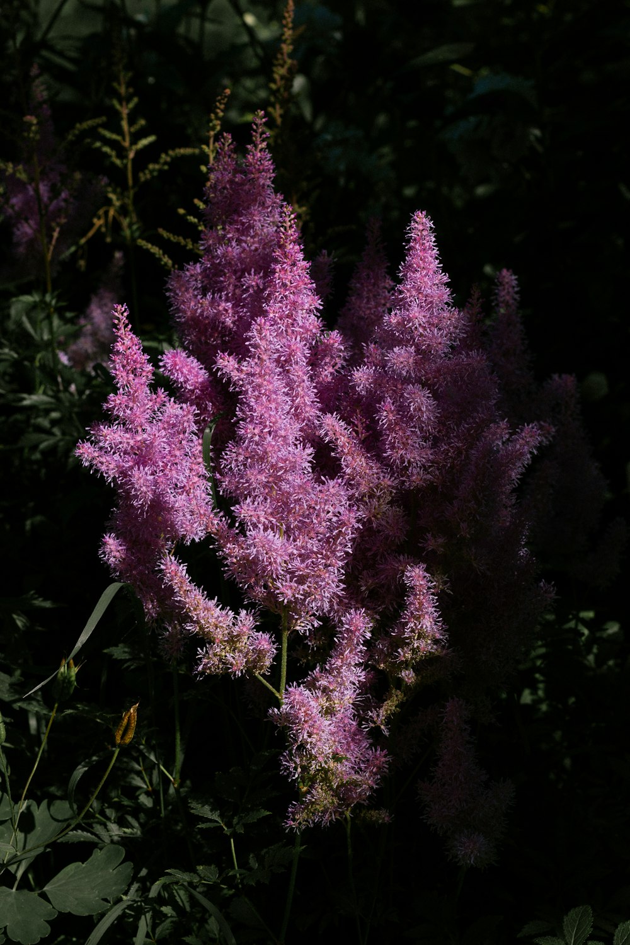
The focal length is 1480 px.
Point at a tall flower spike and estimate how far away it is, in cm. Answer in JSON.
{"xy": [281, 459], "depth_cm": 81.0}
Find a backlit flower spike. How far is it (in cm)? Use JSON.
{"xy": [147, 470], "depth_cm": 82.7}
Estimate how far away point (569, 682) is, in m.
1.099
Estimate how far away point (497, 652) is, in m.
0.894
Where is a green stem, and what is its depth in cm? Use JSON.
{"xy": [33, 771], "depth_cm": 86.1}
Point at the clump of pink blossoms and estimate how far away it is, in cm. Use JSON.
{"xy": [333, 502], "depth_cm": 81.8}
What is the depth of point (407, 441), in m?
0.830
